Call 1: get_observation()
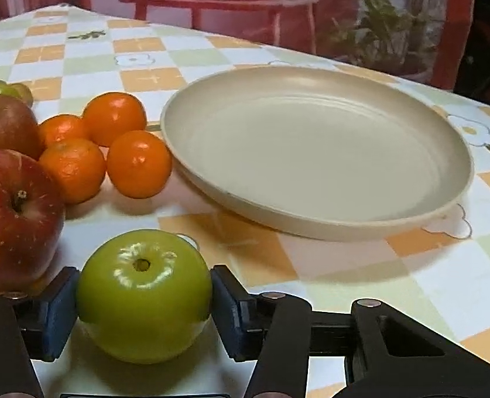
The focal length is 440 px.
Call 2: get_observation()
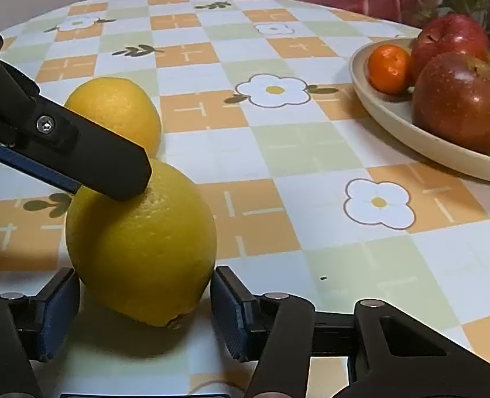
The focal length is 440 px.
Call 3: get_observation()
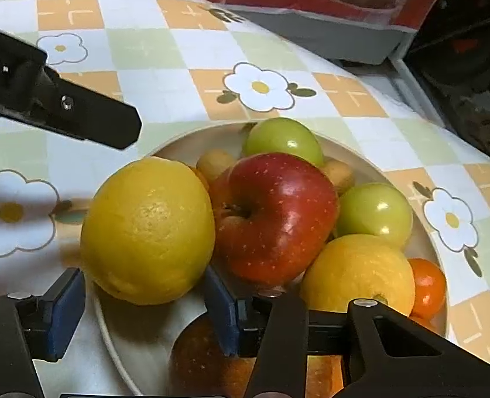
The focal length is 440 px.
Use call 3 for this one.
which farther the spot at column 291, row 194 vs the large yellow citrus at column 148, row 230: The spot at column 291, row 194.
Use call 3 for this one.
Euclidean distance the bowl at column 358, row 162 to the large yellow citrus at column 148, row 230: 163 millimetres.
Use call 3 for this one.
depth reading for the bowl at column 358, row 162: 272 millimetres.
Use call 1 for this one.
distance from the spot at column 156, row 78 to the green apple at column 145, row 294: 296 millimetres.
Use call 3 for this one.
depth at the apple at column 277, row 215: 183 millimetres.
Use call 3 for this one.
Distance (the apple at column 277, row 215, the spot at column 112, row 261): 70 millimetres.
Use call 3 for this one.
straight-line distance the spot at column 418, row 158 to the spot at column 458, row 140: 88 millimetres.
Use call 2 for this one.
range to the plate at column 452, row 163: 223 millimetres.
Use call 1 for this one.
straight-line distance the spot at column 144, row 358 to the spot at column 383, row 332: 72 millimetres.
